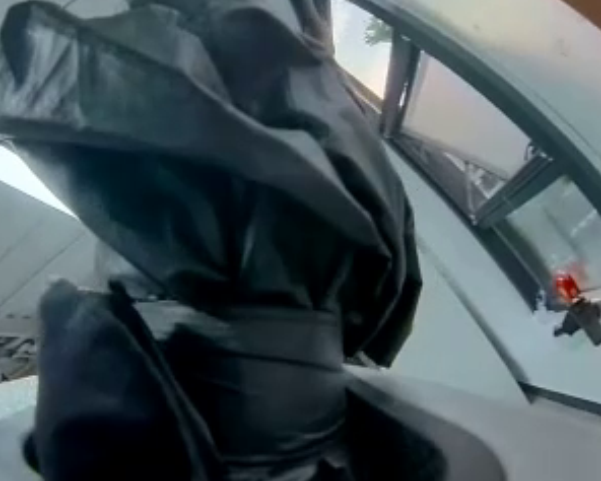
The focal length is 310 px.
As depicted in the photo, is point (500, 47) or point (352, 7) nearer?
point (500, 47)

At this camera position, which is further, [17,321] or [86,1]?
[17,321]

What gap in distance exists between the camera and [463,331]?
1.732 m

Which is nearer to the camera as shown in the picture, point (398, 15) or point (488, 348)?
point (398, 15)

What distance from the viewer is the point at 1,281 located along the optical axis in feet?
6.877

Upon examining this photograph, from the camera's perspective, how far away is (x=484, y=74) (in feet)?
3.470

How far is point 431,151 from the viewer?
1970 mm

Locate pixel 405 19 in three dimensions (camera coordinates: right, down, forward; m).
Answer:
(0.497, -0.945, 1.166)

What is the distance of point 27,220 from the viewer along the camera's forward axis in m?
1.849

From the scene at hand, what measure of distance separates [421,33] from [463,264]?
4.255 feet

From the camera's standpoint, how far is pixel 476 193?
1.851 m

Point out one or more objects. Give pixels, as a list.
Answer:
- folded black umbrella (202,232)

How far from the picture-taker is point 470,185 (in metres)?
1.871

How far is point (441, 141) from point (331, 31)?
3.339ft

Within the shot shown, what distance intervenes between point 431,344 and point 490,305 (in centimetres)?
42.6

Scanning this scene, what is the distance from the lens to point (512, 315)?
5.662 feet

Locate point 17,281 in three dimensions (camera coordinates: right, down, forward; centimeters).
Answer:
(-276.6, 46.5, 225.9)

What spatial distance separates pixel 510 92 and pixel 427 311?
1213 mm
